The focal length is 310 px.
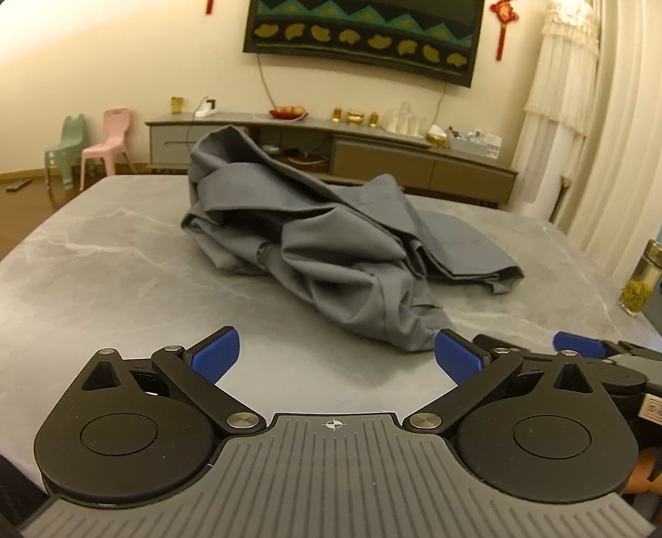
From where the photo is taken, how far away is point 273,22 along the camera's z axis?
54.93 inches

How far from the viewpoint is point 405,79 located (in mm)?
1745

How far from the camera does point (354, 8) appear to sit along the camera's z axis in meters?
1.373

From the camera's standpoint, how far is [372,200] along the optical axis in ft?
1.435

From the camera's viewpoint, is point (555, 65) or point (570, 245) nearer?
point (570, 245)

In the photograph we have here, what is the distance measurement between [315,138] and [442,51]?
1025 millimetres

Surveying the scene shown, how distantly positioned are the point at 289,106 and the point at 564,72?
6.156 feet

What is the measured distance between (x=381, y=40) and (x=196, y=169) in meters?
1.778

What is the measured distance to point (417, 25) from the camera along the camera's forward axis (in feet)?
4.752

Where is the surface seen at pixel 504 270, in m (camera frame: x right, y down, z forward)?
(0.240, 0.016, 0.397)

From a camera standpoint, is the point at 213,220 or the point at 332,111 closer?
the point at 213,220

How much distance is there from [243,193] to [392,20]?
185.0 cm

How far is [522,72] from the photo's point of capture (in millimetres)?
1702

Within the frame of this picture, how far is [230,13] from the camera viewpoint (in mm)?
1407

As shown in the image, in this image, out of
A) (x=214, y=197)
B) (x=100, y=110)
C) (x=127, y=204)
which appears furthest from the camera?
(x=100, y=110)

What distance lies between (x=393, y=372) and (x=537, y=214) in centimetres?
215.4

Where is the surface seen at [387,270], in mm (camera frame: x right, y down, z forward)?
(44, 11, 278)

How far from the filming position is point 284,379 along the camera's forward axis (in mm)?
240

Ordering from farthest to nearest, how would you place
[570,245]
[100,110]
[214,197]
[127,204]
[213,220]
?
[100,110] > [570,245] > [127,204] > [213,220] > [214,197]

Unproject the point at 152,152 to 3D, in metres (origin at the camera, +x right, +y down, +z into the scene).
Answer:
(-1.143, -0.652, 1.547)

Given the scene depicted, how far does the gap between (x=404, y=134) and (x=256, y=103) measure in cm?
98.0

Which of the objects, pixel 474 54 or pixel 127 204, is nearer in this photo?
pixel 127 204

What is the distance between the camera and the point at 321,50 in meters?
1.529
